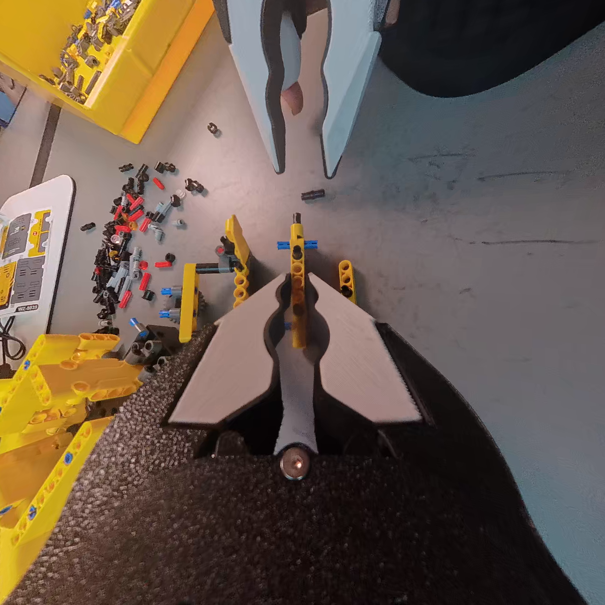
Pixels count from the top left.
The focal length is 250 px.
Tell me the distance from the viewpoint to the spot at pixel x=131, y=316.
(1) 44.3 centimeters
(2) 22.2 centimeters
2
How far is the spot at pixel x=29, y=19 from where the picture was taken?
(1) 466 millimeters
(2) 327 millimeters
2
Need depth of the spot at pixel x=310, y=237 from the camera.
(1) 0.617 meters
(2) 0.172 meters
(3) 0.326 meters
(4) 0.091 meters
2
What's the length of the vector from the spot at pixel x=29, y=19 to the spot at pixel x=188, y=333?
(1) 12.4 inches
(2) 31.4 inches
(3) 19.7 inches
3
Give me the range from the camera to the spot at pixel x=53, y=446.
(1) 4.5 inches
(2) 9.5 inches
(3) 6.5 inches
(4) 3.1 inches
3
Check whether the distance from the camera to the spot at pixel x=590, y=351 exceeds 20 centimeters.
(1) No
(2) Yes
1
